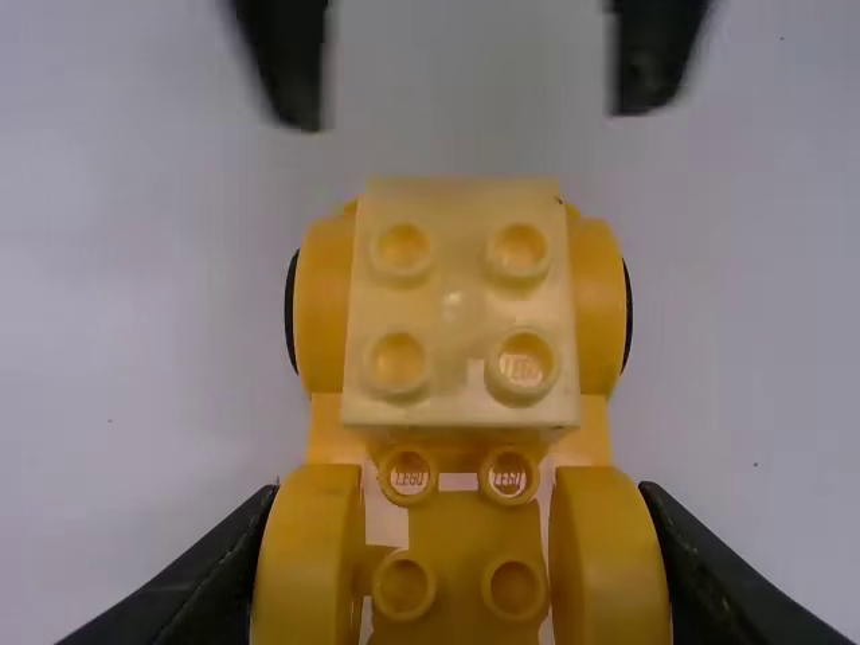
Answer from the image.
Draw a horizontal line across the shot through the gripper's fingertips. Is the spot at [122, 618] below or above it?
below
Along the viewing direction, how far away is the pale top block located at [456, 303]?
7.6 centimetres
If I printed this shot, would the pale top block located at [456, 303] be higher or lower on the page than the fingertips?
higher
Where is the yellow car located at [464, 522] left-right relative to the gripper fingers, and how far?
right 0.3 centimetres
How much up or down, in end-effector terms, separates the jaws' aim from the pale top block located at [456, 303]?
up 4.2 centimetres
